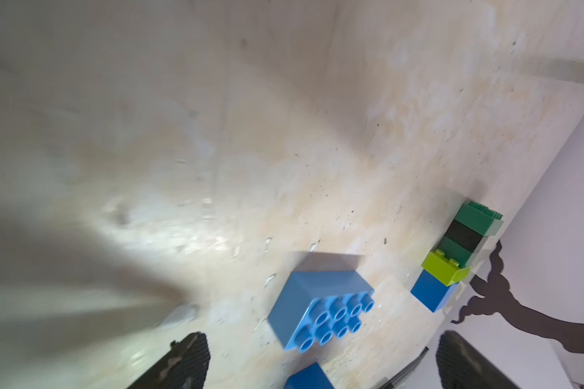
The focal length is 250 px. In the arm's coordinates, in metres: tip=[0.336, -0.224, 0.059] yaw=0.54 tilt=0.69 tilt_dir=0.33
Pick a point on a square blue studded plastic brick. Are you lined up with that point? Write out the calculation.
Square blue studded plastic brick: pixel (323, 301)
Where the gripper would land if lowered vertically: (267, 278)
Gap right in the picture ≈ 0.020 m
Gap up in the picture ≈ -0.014 m
Picture right, in the arm's axes = (cos(yaw), sin(yaw)) = (cos(0.54), sin(0.54)) = (0.858, 0.514)
Picture up, in the arm's axes = (-sin(yaw), cos(yaw)) = (-0.514, 0.858)
Move = gap right × picture right + gap up × picture up = 0.020 × (0.858, 0.514) + (-0.014) × (-0.514, 0.858) = (0.024, -0.002) m
New position = tip + move = (0.336, -0.224) + (0.024, -0.002) = (0.360, -0.226) m
Length of the move = √(0.024² + (-0.002)²) = 0.024 m
Lined up (within 0.02 m)? 0.024 ≥ 0.02, so no
